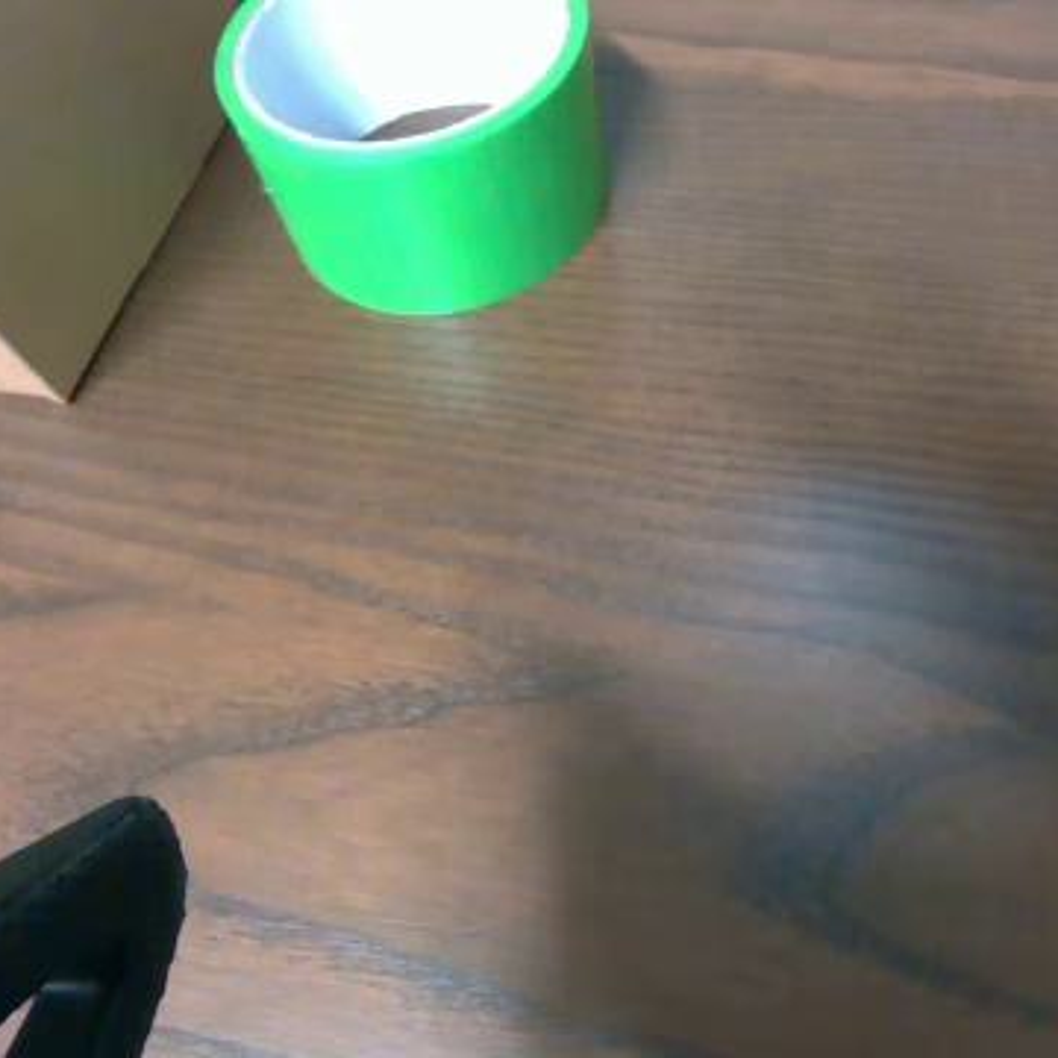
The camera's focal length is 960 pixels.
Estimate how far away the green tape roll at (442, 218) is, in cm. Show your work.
Actual size: about 8.2 cm
Opposite edges: (251, 157), (603, 157)
Size in pixels = 603 - 251 = 352 px
Distance = focal length * actual size / size in pixels = 960 * 8.2 / 352 = 22.4 cm
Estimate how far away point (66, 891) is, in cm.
7.7
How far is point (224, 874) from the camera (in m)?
0.180
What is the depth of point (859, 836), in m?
0.176
